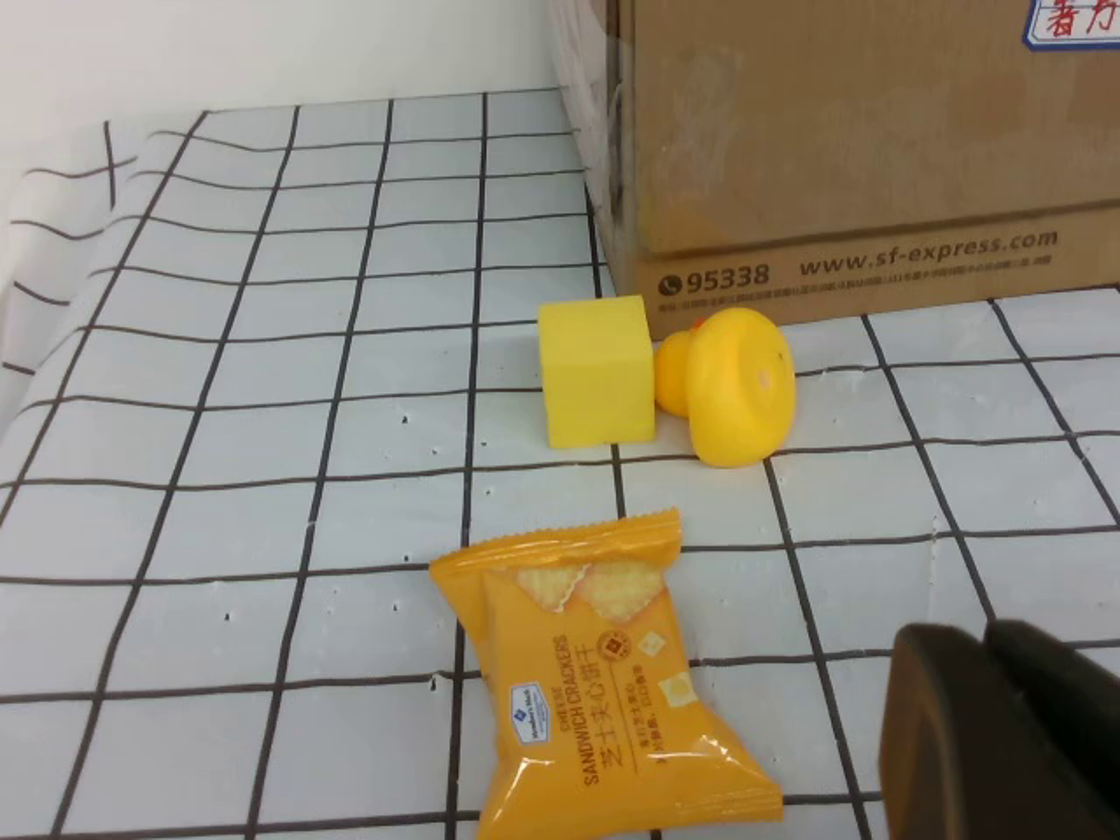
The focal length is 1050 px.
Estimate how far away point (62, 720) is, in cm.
28.0
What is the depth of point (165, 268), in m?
0.44
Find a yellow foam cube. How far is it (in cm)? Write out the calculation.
Pixel: (595, 371)
Edge pixels: (591, 299), (604, 444)
Size in the image = √((604 − 591)² + (444 − 299)²) = 146 px
Physical size ≈ 4.8 cm
Distance from the camera = focal length × physical size / size in the image = 1050 × 4.8 / 146 = 34.5 cm
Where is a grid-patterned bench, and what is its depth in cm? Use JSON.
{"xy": [265, 438], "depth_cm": 36.1}
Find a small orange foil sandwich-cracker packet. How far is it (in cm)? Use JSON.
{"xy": [604, 674], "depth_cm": 25.0}
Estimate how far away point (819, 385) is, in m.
0.37
